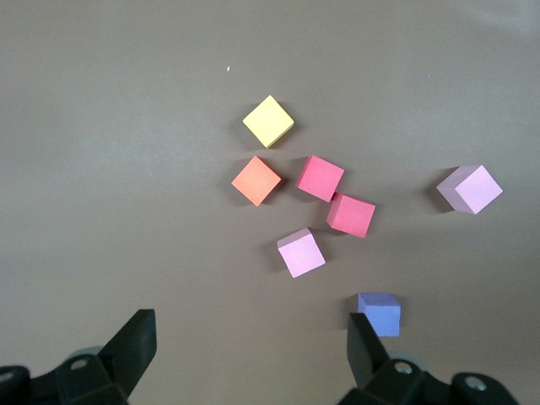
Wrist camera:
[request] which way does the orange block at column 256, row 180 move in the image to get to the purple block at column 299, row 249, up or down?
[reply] down
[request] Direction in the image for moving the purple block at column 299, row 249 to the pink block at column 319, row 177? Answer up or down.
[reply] up
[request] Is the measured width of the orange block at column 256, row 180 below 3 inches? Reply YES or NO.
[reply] YES
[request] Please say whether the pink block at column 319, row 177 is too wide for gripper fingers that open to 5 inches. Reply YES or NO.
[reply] NO
